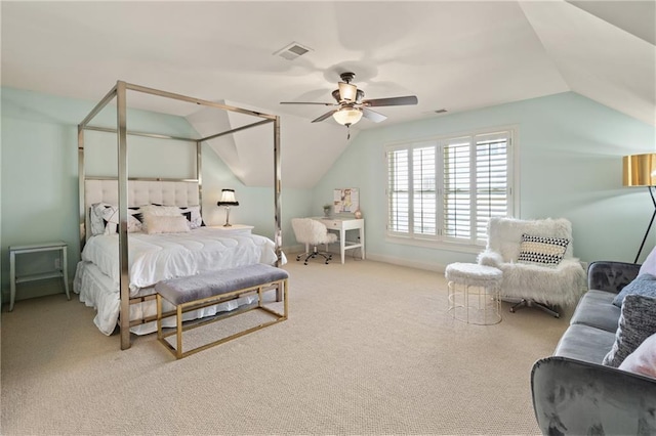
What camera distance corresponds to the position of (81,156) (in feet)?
13.6

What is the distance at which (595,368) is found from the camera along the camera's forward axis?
1.12 m

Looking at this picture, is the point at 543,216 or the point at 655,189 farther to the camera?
the point at 543,216

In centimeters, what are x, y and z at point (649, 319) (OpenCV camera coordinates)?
(118, 37, 119)

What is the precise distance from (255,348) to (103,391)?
3.33 feet

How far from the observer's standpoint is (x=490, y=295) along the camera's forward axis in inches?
147

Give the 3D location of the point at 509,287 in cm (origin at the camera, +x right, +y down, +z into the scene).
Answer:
(189, 72, 337)

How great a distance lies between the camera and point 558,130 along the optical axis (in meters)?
3.99

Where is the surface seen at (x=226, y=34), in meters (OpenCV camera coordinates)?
(-0.80, -1.44, 2.54)

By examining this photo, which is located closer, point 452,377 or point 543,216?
point 452,377

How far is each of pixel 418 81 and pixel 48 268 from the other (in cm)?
494

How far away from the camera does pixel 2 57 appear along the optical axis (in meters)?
2.97

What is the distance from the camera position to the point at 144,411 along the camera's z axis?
1.87m

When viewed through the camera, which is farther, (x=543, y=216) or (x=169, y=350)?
(x=543, y=216)

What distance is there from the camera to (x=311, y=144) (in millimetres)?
5930

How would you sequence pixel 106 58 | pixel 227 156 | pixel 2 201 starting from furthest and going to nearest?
pixel 227 156 > pixel 2 201 > pixel 106 58

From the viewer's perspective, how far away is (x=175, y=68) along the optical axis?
3203 mm

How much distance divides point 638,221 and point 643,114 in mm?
1159

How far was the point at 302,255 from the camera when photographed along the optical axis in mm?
6566

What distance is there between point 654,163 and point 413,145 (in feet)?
9.77

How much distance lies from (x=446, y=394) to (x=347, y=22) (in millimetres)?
2611

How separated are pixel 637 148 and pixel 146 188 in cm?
609

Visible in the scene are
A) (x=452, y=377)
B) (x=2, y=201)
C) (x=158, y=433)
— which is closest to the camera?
(x=158, y=433)
